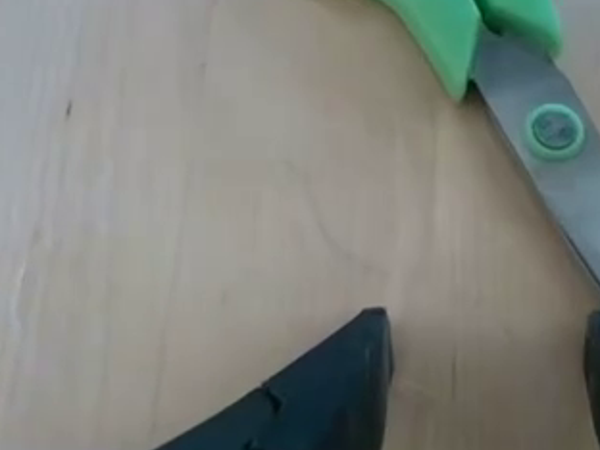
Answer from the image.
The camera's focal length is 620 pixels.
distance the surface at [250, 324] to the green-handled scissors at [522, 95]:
64 mm
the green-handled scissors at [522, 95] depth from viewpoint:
111 mm
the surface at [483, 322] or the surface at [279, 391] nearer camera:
the surface at [279, 391]
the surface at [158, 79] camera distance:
124 mm
